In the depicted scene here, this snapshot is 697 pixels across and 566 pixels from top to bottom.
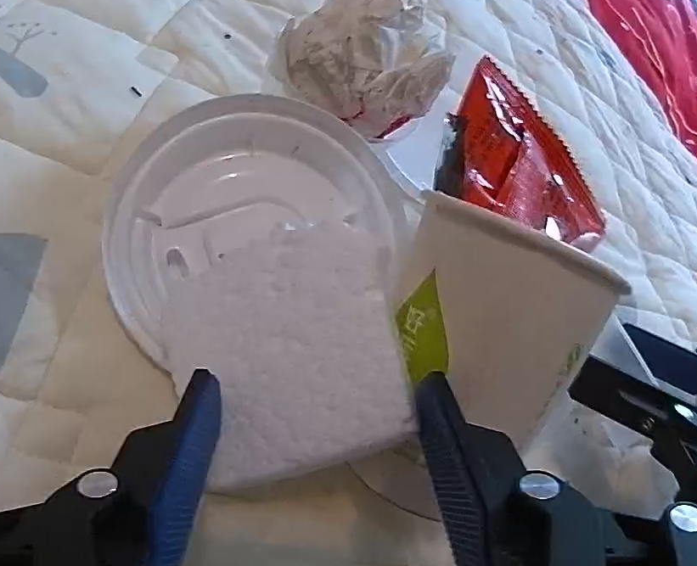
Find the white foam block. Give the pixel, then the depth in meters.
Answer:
(295, 357), 0.121 meters

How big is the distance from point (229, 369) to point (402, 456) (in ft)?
0.172

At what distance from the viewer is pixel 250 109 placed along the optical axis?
164mm

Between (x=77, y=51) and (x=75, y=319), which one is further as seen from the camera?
(x=77, y=51)

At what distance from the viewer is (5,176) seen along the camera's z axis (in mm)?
140

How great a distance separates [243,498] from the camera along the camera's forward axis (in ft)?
0.468

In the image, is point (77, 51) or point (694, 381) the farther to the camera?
point (694, 381)

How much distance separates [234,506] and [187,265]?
0.076 meters

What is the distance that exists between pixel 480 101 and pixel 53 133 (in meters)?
0.144

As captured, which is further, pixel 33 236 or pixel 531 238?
pixel 33 236

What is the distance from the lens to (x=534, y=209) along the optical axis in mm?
151

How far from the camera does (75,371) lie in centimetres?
13.3

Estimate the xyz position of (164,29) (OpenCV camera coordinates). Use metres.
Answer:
(-0.082, -0.114, 0.206)

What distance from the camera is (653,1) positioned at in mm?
723

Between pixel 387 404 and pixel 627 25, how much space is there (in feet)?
2.246

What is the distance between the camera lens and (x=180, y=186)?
0.163 metres

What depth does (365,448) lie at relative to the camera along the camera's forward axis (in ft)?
0.370

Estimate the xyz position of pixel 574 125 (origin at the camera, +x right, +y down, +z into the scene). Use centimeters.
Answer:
(16.2, -11.0, 33.7)
